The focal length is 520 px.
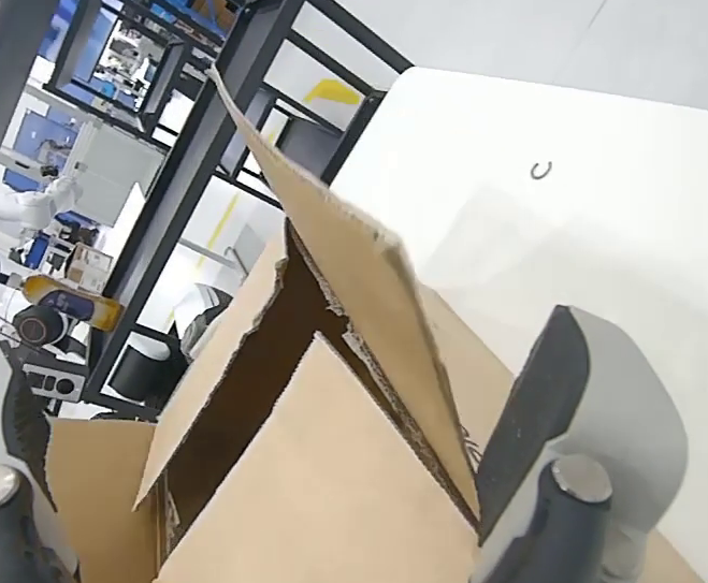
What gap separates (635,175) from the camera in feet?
1.17

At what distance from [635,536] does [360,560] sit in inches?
4.85

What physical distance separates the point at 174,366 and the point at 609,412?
1340 millimetres

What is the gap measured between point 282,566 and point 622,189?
316mm

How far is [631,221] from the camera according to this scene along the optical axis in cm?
34.6

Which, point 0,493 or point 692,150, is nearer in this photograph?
point 0,493

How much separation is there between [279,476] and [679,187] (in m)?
0.29

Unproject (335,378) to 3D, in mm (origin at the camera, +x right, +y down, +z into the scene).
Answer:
(-10, 44, 244)

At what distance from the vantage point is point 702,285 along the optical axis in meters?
0.30

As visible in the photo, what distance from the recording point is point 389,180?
2.011 ft

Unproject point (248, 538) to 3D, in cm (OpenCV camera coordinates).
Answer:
(-4.7, 11.0, 22.1)

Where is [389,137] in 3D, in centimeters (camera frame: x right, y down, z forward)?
(4.2, -18.5, 65.5)

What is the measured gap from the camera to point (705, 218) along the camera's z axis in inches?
12.22

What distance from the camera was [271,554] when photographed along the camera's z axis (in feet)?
0.68

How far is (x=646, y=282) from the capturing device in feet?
1.06

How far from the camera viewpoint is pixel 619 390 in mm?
82

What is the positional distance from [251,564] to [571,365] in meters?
0.18

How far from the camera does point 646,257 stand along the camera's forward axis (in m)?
0.33

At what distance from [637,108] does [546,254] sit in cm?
12.0
